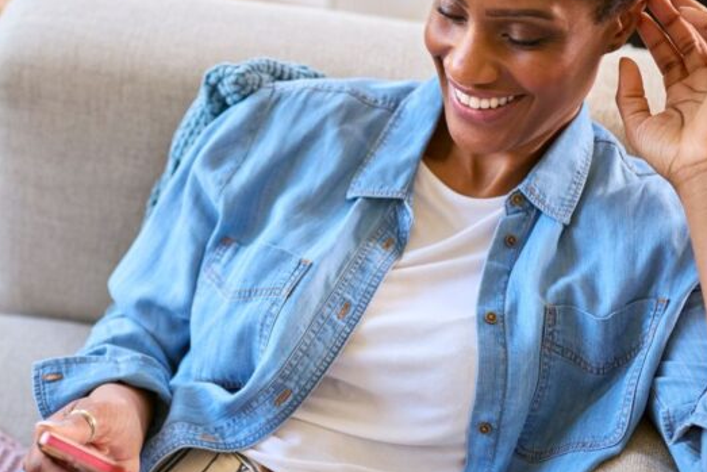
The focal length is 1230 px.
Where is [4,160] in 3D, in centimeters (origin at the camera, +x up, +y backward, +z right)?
(9, -137, -40)

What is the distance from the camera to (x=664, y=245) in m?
1.11

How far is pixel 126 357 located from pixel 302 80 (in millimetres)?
329

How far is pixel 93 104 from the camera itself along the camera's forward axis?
1338 mm

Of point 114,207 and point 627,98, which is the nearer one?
point 627,98

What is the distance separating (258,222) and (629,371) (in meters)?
0.37

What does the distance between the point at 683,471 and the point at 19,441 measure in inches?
26.5

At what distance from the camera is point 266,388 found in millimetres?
1111

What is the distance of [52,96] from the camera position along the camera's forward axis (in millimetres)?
1336

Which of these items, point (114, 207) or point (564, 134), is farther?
point (114, 207)

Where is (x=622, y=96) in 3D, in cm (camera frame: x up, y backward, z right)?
(13, -118, 25)

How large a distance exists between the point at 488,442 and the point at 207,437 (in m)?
0.25

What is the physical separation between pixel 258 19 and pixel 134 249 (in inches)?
13.3

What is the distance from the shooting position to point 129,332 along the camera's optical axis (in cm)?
117

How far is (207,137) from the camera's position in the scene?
3.96 ft

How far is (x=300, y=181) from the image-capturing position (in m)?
1.19

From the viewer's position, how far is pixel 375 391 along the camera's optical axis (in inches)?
44.2

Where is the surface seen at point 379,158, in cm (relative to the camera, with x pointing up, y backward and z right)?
(7, -117, 2)

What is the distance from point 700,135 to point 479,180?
0.21 m

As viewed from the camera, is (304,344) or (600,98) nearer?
(304,344)

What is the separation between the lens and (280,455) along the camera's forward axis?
3.66ft
